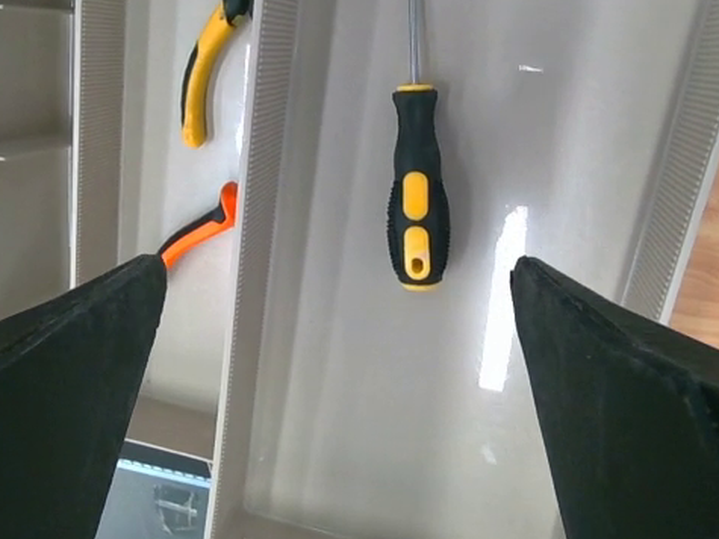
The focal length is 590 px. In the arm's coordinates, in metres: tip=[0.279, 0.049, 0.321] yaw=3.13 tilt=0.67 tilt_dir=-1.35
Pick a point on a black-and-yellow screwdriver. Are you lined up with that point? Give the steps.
Black-and-yellow screwdriver: pixel (418, 217)
Where the gripper would land if lowered vertically: (389, 193)
Error right in the image: about 0.012 m
Error up in the image: about -0.008 m
Image right, in the arm's axes = (cos(yaw), sin(yaw)) = (cos(3.13), sin(3.13)) = (-1.000, 0.012)
Image up, in the arm's axes = (-sin(yaw), cos(yaw)) = (-0.012, -1.000)
Move = error right * image right + error up * image up = 0.012 * (-1.000, 0.012) + (-0.008) * (-0.012, -1.000) = (-0.012, 0.008) m
Goal = tip + move = (0.279, 0.049) + (-0.012, 0.008) = (0.267, 0.057) m
Distance to move = sqrt((-0.012)^2 + 0.008^2) = 0.014 m
Lined up (within 0.02 m)? 0.014 < 0.02, so yes
